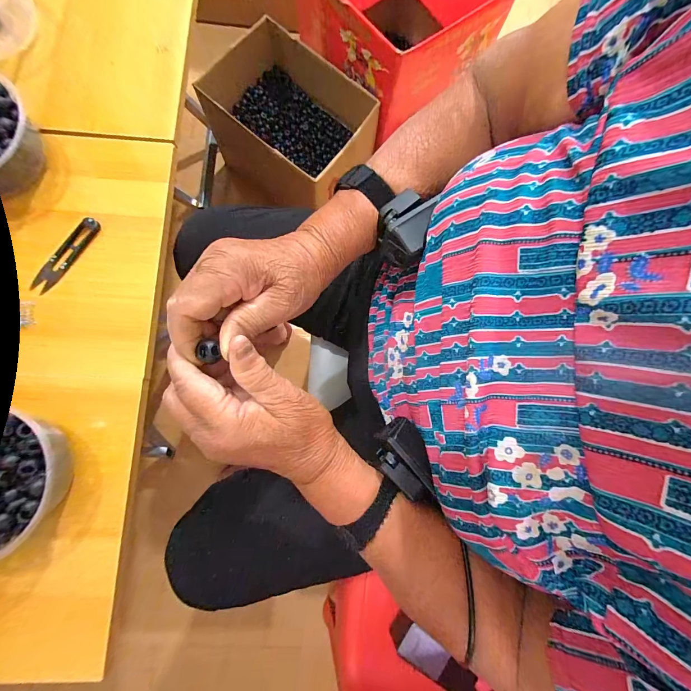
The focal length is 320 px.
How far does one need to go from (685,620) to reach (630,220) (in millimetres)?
155

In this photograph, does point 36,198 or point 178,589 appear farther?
point 36,198

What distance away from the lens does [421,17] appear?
0.91 metres

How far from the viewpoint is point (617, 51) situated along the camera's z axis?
155 millimetres

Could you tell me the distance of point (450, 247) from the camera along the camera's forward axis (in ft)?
0.68

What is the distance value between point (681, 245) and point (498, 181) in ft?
0.31

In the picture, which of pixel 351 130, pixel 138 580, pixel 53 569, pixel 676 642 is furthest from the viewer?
pixel 351 130

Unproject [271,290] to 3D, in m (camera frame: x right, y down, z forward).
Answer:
(-0.050, -0.037, 0.215)

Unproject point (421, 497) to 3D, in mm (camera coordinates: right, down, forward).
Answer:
(57, 114, 239)

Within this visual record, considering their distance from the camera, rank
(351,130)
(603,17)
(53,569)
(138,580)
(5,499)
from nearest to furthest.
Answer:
1. (603,17)
2. (5,499)
3. (53,569)
4. (138,580)
5. (351,130)

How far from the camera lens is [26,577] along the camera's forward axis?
1.054ft

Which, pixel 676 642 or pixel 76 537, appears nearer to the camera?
pixel 676 642

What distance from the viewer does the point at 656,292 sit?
121 millimetres

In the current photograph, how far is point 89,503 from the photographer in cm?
33.6

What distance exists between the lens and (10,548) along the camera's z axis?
28.3cm

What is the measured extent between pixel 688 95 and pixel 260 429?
0.822 ft

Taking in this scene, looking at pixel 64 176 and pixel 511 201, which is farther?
pixel 64 176

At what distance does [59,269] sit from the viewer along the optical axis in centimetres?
36.6

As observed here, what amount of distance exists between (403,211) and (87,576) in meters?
0.46

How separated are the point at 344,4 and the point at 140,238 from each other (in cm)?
65.3

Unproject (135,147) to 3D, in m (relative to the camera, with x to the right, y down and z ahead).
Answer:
(-0.262, -0.247, 0.397)

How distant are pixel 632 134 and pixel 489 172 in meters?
0.08

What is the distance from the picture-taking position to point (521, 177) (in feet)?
0.58
